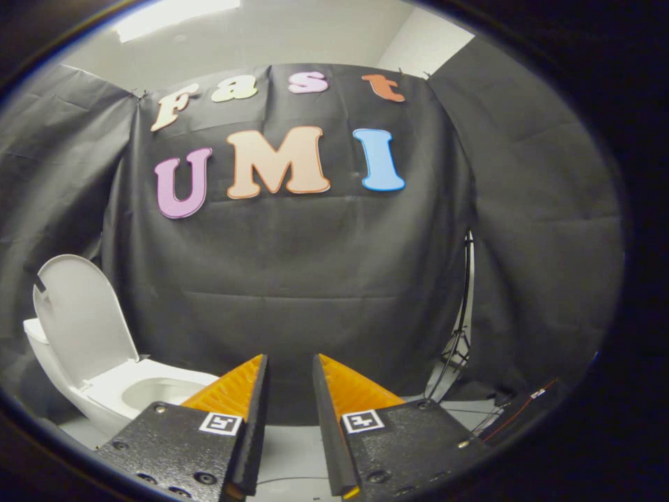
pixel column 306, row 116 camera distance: 67.2 cm
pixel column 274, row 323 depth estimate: 68.2 cm
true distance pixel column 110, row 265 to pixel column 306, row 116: 106.4 cm
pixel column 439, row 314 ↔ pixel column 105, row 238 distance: 149.9 cm
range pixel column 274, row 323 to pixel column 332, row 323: 19.3 cm
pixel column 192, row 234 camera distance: 65.5 cm
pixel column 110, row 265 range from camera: 58.4 cm
